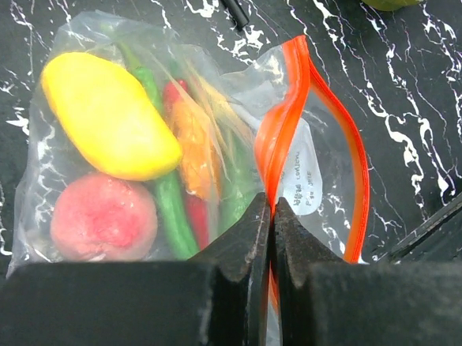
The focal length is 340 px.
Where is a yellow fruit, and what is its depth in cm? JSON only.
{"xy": [121, 136], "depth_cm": 22.6}
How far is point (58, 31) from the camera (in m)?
0.28
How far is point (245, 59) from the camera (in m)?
0.34
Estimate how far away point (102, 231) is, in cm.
23.1
